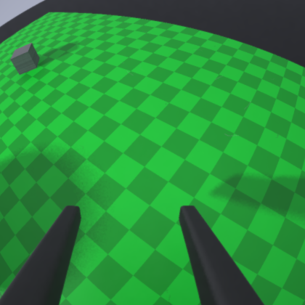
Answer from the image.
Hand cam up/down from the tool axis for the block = Up.
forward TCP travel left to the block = 0.167 m.
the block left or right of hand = Left.
